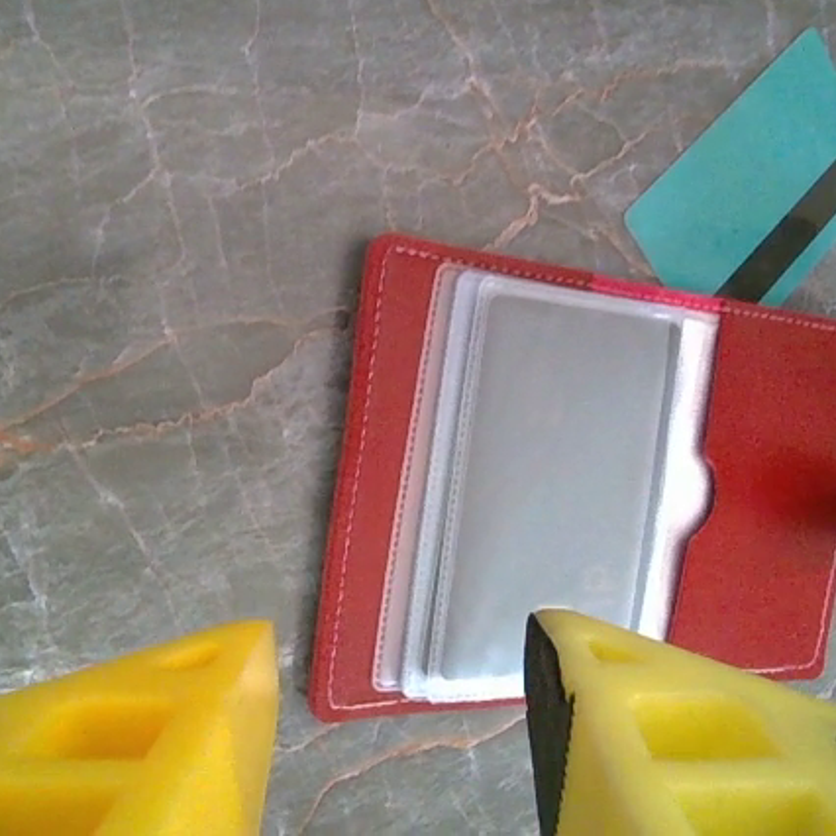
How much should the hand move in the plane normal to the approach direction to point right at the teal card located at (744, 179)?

right 0.091 metres and up 0.028 metres

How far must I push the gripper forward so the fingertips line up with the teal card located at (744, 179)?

approx. 0.139 metres

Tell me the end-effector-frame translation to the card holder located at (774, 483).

right 0.102 metres, down 0.048 metres and forward 0.108 metres

